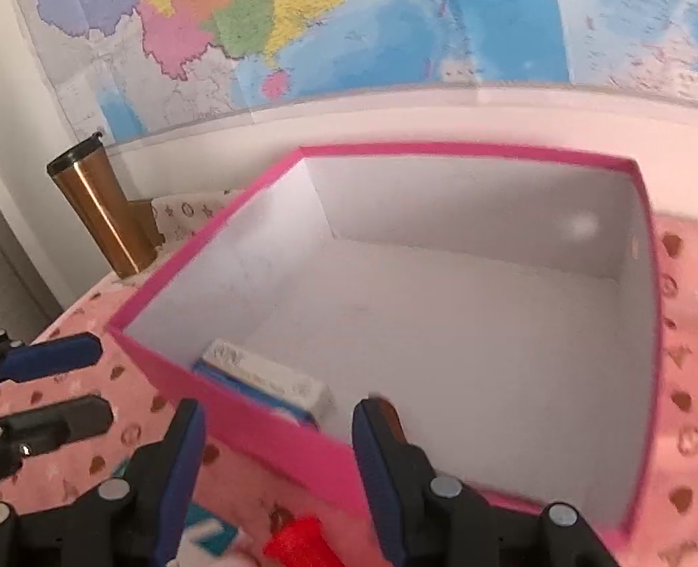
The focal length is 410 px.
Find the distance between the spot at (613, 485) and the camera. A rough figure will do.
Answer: Around 179 mm.
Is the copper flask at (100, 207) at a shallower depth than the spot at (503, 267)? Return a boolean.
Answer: False
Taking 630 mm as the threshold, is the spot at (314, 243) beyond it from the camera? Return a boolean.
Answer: False
